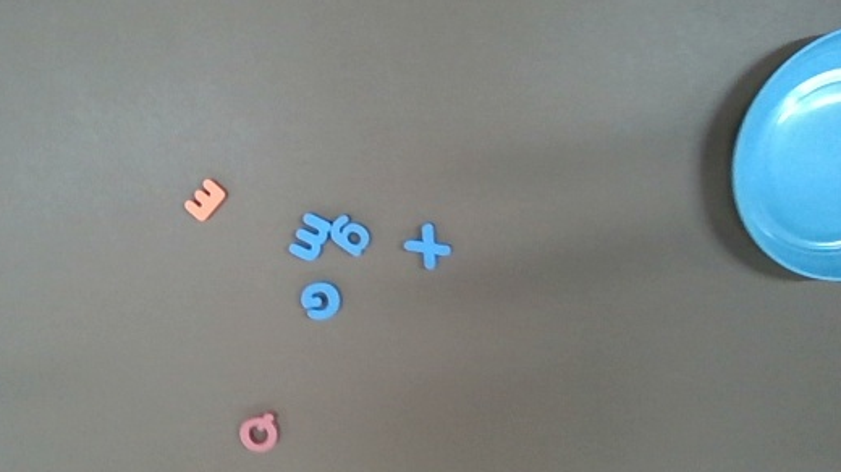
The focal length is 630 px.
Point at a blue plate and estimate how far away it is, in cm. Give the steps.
Location: (801, 147)
Edges: (800, 50), (800, 273)
Span in the image = 273 - 50 = 223 px
Real span ~ 17.4 cm
Depth = focal length * real span / span in the image = 630 * 17.4 / 223 = 49.2 cm
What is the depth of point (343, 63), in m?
0.50
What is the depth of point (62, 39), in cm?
49.2
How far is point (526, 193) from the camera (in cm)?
51.7
